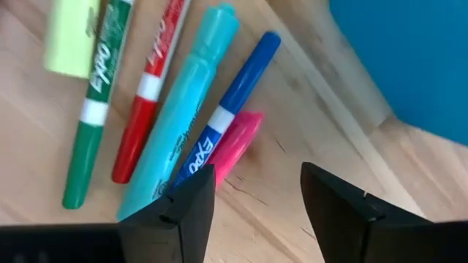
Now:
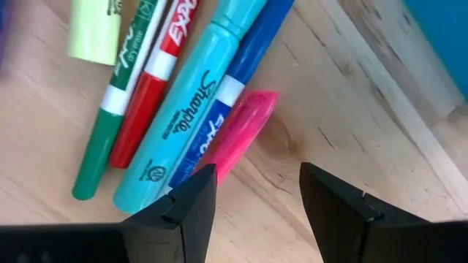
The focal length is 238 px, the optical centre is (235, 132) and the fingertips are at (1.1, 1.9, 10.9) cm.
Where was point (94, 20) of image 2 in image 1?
[72, 35]
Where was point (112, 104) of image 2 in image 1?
[92, 115]
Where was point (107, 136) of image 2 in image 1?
[89, 147]
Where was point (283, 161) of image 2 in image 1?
[242, 166]
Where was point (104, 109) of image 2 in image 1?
[84, 121]
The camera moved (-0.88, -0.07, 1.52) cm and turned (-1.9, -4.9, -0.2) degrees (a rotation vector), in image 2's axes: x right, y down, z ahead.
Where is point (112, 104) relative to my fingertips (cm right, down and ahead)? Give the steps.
Match in image 1: (92, 115)
Lens distortion: small
With the camera's turn undone = (92, 115) rotated by (1.9, 4.9, 0.2) degrees = (118, 108)
Shift in x = 118 - 112 = 6 px, too small to triangulate
Depth ≈ 10.4 cm
Right of the camera = (x - centre x) · depth / focal length = (112 - 235) · 10.4 / 238 = -5.4 cm
Down from the camera = (y - centre y) · depth / focal length = (104 - 132) · 10.4 / 238 = -1.2 cm
From the fingertips = (right, down, depth) - fingertips = (-5.4, -1.2, 10.4) - (1.1, 1.9, 10.9) = (-6.5, -3.1, -0.5) cm
If I closed now, would that point be between the fingertips? no
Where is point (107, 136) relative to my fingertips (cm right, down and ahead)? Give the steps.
Match in image 1: (89, 147)
Lens distortion: small
With the camera's turn undone = (89, 147) rotated by (1.9, 4.9, 0.2) degrees = (116, 138)
Shift in x = 116 - 107 = 9 px, too small to triangulate
Depth ≈ 10.7 cm
Right of the camera = (x - centre x) · depth / focal length = (107 - 235) · 10.7 / 238 = -5.8 cm
Down from the camera = (y - centre y) · depth / focal length = (136 - 132) · 10.7 / 238 = 0.2 cm
From the fingertips = (right, down, depth) - fingertips = (-5.8, 0.2, 10.7) - (1.1, 1.9, 10.9) = (-6.9, -1.7, -0.2) cm
If I closed now, would that point be between the fingertips? no
